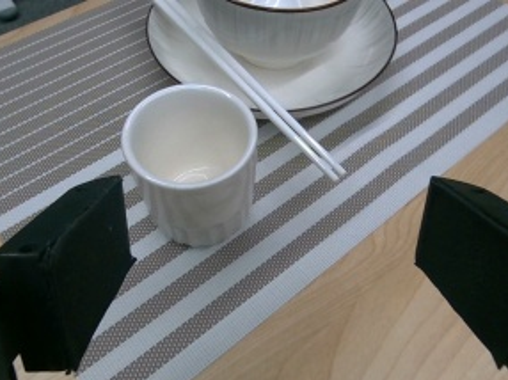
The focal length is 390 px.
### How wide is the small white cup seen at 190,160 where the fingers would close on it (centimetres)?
approximately 5.7 cm

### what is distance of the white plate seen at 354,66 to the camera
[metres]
approximately 0.288 m

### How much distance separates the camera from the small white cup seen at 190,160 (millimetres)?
approximately 242 mm

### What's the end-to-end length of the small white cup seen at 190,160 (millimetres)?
approximately 86 mm

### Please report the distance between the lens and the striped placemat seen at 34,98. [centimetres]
approximately 28.6 cm

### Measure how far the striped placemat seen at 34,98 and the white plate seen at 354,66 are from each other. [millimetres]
approximately 240 mm

